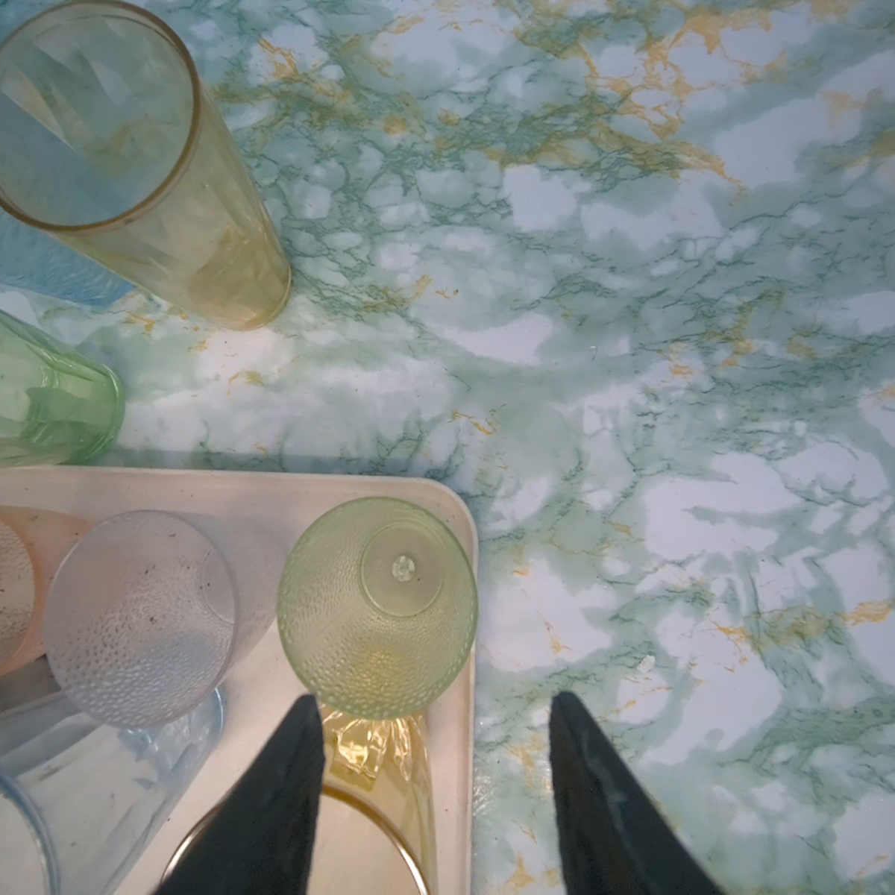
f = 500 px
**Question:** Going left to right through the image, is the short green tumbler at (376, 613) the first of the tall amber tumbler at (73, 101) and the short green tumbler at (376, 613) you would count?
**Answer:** No

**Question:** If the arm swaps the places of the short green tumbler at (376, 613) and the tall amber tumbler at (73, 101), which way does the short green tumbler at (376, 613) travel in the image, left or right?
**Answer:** Left

